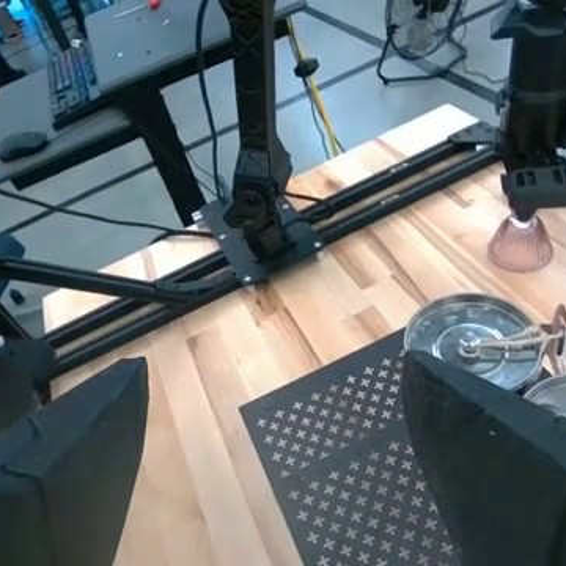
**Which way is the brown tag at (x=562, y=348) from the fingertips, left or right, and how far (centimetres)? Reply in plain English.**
Taken left-right from the claw, the brown tag at (x=562, y=348) is located 17.8 centimeters to the right.

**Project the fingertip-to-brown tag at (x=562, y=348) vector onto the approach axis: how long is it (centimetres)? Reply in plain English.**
Looking down the gripper's axis, the fingertips are behind the brown tag at (x=562, y=348) by 16.3 centimeters.

